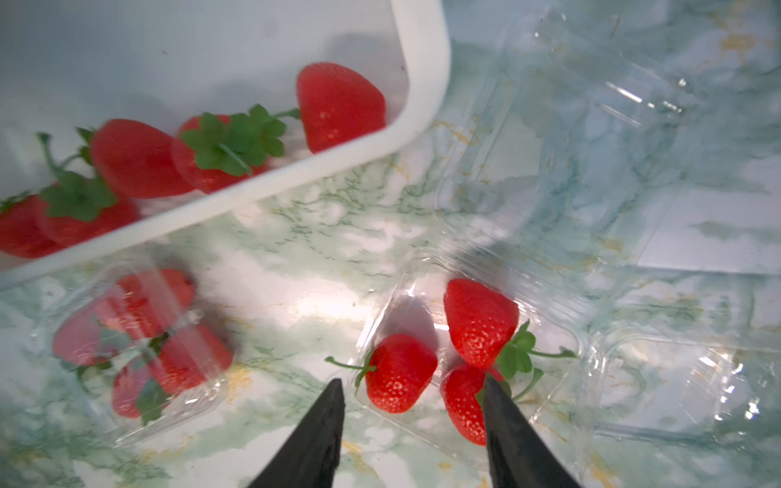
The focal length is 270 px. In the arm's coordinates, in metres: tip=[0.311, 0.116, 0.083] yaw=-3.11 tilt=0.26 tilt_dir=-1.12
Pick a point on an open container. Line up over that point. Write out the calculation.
Open container: pixel (411, 310)
Spot straight below the gripper: (416, 301)
Gap right in the image ≈ -0.003 m
Gap up in the image ≈ -0.006 m
Image right, in the arm's axes = (cos(yaw), sin(yaw)) = (cos(-3.11), sin(-3.11)) = (-1.000, -0.032)
Image up, in the arm's axes = (-sin(yaw), cos(yaw)) = (0.032, -1.000)
Move = gap right · image right + gap up · image up = -0.003 · (-1.000, -0.032) + (-0.006) · (0.032, -1.000) = (0.003, 0.006) m
Goal = tip + move = (0.311, 0.116) + (0.003, 0.006) = (0.314, 0.122) m
Length of the move = √(0.003² + 0.006²) = 0.007 m
Lined up before moving (within 0.02 m)? 0.007 < 0.02, so yes
